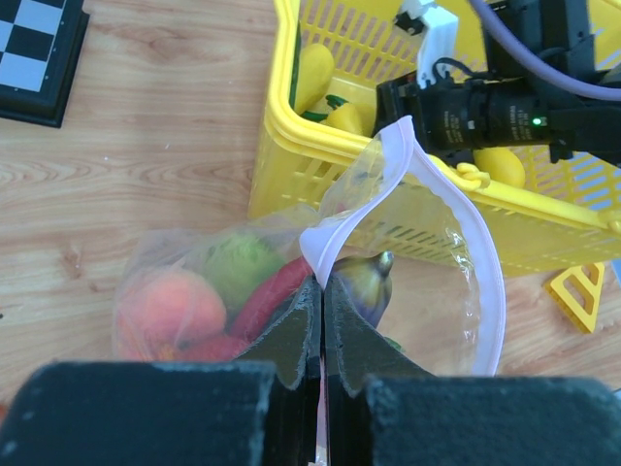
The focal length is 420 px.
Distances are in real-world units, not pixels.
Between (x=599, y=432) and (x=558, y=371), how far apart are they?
649 mm

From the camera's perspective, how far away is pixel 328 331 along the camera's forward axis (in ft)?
0.323

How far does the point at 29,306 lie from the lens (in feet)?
1.254

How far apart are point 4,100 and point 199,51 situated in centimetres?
22.4

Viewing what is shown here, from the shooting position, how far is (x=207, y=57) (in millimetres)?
539

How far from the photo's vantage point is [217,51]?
1.796 feet

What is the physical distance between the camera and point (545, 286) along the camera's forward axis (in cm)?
60.8

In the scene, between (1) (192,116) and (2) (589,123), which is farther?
(1) (192,116)

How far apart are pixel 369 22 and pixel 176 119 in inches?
10.37

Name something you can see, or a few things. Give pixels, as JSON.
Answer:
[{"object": "pale pink zipper", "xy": [467, 214]}, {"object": "small eggplant", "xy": [365, 280]}, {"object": "red chili", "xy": [271, 294]}]

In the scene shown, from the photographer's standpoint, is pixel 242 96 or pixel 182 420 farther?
pixel 242 96

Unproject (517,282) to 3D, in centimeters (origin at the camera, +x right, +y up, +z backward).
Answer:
(30.0, -7.2, -59.2)

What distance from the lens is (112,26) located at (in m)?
0.508

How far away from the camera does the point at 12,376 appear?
36.0 cm

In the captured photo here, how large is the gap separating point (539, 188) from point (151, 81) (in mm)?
524

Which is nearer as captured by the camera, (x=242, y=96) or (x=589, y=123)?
(x=589, y=123)

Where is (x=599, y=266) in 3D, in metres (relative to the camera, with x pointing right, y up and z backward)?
(0.461, -0.054, -0.645)

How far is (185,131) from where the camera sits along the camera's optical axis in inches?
19.41
